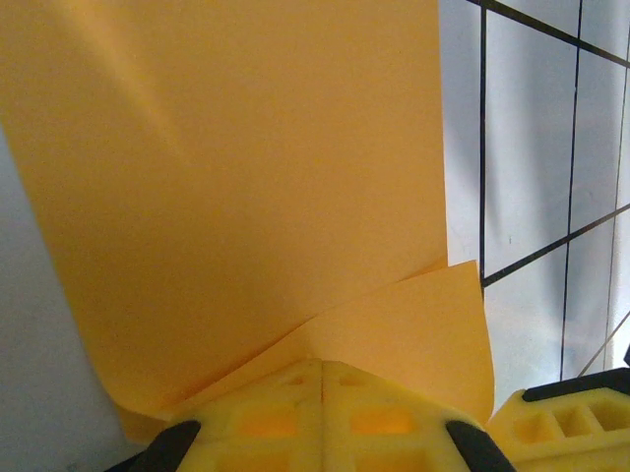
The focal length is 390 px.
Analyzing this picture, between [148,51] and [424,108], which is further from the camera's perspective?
[424,108]

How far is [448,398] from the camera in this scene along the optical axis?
14.0 centimetres

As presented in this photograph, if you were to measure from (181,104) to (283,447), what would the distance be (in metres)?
0.059

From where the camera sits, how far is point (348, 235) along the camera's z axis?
9.9 centimetres

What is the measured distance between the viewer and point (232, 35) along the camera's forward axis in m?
0.073

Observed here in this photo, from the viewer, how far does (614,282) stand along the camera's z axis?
0.966 ft

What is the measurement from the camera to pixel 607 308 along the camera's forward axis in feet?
0.944

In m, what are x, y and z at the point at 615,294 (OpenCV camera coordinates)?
(0.236, 0.044, 0.300)

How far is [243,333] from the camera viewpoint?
8.1 centimetres

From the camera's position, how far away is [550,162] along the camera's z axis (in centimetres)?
18.4

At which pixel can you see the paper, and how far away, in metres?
(246, 177), 0.078 metres

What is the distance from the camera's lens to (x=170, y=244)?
0.227ft

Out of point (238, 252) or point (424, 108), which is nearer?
point (238, 252)

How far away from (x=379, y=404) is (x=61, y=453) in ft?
0.174

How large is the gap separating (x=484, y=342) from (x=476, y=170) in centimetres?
6.9

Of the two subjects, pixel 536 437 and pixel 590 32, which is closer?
pixel 536 437

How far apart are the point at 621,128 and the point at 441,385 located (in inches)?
9.63

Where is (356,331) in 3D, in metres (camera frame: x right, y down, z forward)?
(0.011, 0.025, 0.103)
